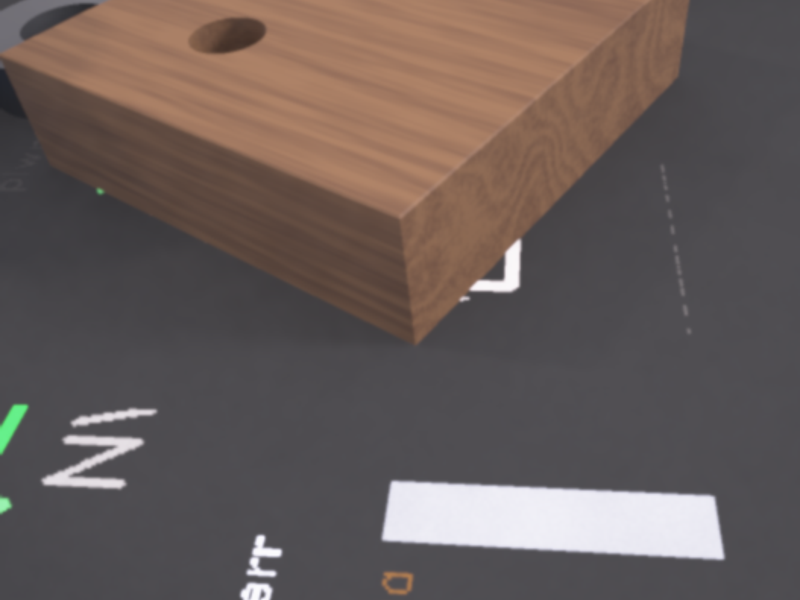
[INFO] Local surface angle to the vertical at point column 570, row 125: 0 degrees
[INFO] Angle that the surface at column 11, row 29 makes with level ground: 0 degrees
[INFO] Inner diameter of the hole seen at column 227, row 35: 22 millimetres
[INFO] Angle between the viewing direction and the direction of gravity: 47 degrees
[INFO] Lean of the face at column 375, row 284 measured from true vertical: 0 degrees
